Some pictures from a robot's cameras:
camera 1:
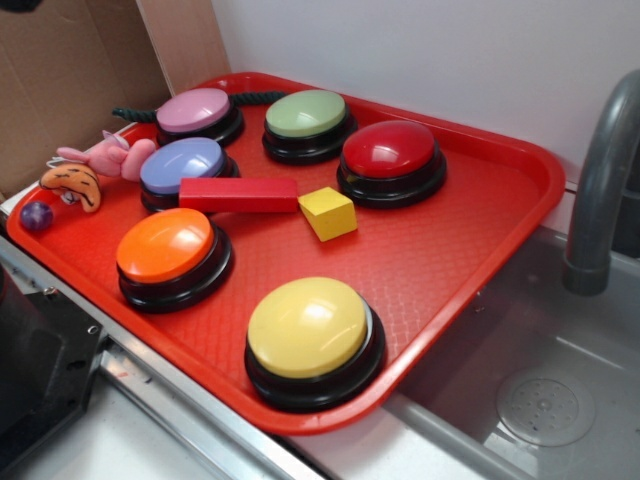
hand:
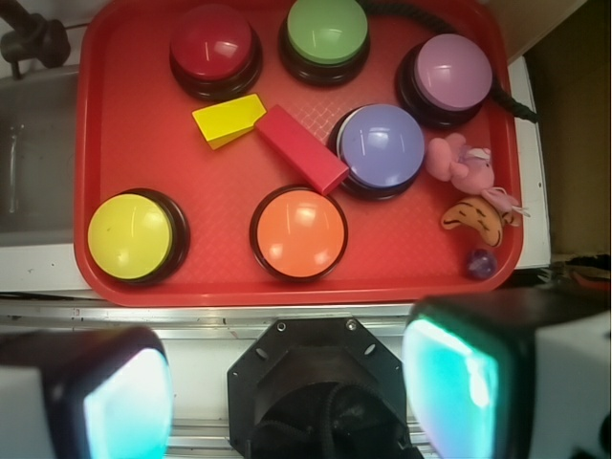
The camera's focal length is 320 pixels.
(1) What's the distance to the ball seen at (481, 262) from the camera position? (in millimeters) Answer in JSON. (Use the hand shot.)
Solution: {"answer_mm": 278}
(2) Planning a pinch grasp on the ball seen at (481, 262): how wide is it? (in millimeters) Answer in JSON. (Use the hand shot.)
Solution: {"answer_mm": 25}
